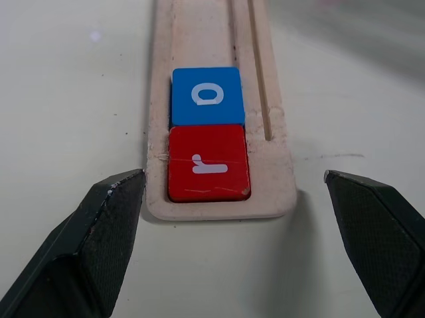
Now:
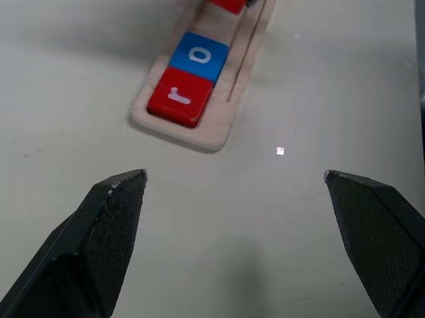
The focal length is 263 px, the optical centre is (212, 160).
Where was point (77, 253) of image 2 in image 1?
on the gripper
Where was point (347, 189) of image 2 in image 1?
on the gripper
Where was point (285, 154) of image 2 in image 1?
out of view
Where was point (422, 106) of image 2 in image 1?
out of view
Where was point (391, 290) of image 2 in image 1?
on the gripper
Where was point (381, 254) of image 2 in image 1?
on the gripper
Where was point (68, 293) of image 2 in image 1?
on the gripper
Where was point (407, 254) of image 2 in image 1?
on the gripper
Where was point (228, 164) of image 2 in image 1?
hidden
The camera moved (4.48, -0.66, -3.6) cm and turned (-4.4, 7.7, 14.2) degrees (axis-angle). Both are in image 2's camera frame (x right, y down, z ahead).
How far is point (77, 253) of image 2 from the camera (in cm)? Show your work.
In image 1: it moves with the camera, so can't triangulate
Estimated depth ~ 5.6 cm
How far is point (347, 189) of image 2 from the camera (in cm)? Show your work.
In image 1: it moves with the camera, so can't triangulate
Estimated depth ~ 8.6 cm
